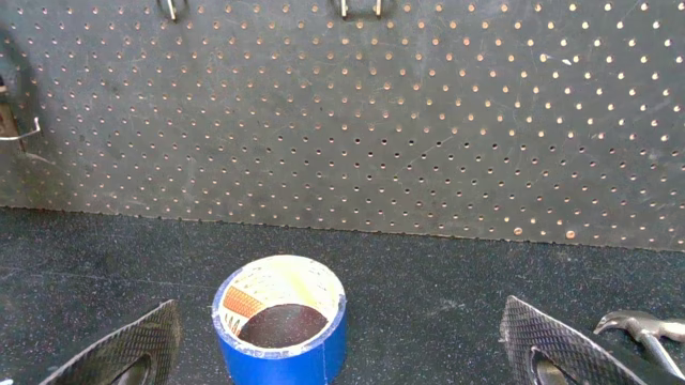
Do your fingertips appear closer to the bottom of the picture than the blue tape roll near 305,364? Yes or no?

no

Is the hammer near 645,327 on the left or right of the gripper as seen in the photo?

right

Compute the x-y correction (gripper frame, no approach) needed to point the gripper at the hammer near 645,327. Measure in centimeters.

22.3 cm right, 13.3 cm down

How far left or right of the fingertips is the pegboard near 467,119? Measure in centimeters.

10.9 cm right

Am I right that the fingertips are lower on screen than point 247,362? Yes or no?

no

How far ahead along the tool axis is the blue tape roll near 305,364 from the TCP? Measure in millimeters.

roughly 67 mm

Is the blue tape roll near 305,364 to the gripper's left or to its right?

left

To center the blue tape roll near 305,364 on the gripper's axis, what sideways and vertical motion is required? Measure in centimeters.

2.3 cm left, 12.0 cm down

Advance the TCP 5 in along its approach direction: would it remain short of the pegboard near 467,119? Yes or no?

yes

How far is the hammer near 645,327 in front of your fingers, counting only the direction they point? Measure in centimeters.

roughly 11.1 cm

